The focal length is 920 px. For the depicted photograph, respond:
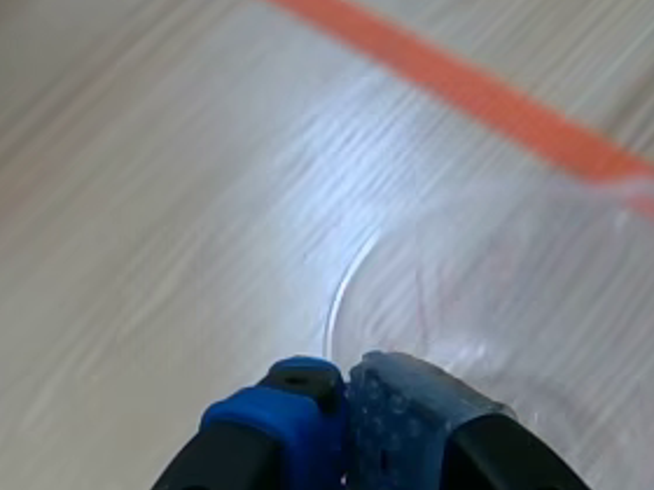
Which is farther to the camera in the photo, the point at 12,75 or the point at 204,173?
the point at 12,75

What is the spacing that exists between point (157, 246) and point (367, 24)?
13.1cm

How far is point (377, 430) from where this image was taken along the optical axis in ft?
0.331

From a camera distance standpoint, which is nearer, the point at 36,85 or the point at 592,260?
the point at 592,260

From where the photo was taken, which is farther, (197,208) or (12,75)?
(12,75)

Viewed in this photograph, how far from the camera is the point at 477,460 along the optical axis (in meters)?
0.082

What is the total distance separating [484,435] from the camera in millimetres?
86

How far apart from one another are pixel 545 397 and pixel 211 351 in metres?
0.115

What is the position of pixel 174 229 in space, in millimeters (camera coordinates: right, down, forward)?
(-59, -5, 353)

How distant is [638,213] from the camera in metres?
0.331

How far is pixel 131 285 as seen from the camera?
34.2 centimetres

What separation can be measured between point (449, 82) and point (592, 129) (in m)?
0.058

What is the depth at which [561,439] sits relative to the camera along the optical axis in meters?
0.289

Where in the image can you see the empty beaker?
[536,353]

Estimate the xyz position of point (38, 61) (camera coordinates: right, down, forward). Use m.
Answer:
(-0.128, -0.080, 0.411)

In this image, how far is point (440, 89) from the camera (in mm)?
373

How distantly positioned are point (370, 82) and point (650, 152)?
0.110 meters

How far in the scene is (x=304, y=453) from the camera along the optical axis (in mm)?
94
